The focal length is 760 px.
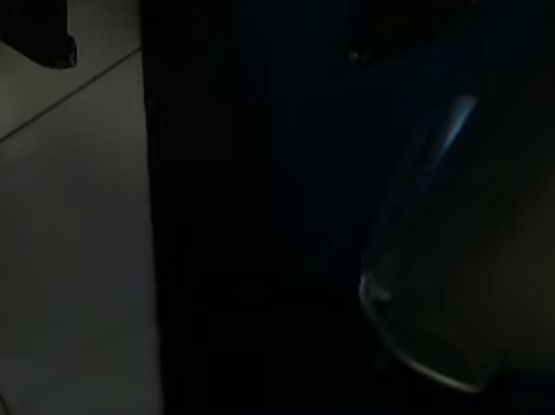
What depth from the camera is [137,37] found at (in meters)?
0.71

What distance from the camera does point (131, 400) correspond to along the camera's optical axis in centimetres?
63.8

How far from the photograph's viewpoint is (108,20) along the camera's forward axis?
0.71 meters

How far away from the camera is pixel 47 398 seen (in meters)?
0.64

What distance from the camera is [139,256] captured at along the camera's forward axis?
0.66 m

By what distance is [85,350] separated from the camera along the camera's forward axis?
647mm

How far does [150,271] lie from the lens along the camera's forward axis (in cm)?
66.0

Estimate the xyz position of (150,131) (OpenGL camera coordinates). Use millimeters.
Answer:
(-116, 69, -687)

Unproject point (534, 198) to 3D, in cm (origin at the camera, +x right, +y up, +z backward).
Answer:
(5.1, 0.2, -16.5)

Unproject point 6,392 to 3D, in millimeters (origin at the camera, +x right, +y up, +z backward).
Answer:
(-232, -160, -640)

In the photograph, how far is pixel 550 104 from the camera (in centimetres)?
14.7

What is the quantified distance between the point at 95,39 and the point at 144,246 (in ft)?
0.68

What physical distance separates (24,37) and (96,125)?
23.85 inches

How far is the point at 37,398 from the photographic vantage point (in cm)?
63.8
